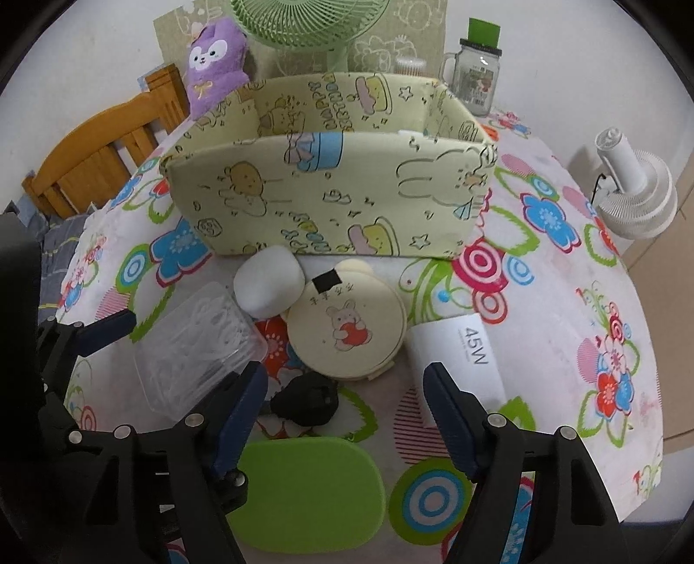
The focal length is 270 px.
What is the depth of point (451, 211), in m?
0.145
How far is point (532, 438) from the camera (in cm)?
6.3
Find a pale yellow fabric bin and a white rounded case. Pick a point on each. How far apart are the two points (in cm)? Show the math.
Pale yellow fabric bin: at (329, 195), depth: about 13.9 cm
White rounded case: at (269, 286), depth: about 16.4 cm
Offset across the image: about 6.2 cm
Depth offset = 16.4 - 13.9 = 2.5 cm
Straight-line distance = sqrt(offset across the image^2 + depth offset^2) = sqrt(6.2^2 + 2.5^2) = 6.7 cm
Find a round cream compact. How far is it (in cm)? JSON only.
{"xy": [347, 334], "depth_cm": 15.8}
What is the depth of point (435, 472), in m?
0.123
